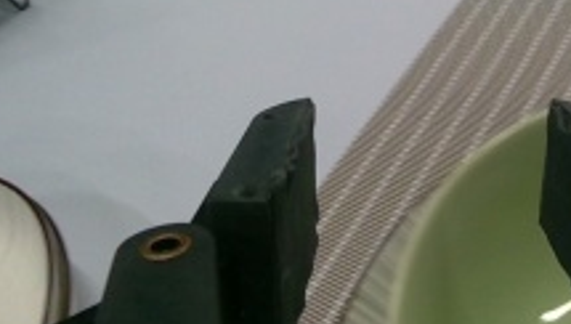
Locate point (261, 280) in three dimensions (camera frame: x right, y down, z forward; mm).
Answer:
(-3, 15, 78)

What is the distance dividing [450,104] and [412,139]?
0.081ft

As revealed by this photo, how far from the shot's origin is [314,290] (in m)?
0.22

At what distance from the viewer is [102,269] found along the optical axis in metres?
0.26

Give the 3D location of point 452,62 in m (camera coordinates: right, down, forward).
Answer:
(0.080, -0.048, 0.266)

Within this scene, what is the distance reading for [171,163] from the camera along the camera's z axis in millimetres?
287

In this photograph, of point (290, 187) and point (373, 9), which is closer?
point (290, 187)

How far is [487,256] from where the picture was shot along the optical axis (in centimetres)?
14.5

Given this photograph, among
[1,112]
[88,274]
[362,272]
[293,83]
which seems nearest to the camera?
[362,272]

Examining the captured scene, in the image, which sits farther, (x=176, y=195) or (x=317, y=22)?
(x=317, y=22)

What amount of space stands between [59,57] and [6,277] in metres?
0.18

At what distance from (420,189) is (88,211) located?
6.08 inches

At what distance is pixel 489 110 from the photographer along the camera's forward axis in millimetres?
240

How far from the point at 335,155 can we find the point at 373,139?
0.02m

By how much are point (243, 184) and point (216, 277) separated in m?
0.01

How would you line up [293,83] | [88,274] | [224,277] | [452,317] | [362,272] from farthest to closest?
[293,83] → [88,274] → [362,272] → [452,317] → [224,277]

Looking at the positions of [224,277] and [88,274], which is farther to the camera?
[88,274]

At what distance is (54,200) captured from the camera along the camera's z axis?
0.30m

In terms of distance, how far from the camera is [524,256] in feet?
0.50

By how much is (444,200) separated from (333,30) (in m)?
0.20

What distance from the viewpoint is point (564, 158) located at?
90mm

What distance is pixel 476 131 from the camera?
236 mm

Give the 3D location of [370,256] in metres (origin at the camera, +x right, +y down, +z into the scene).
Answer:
(0.032, 0.035, 0.217)
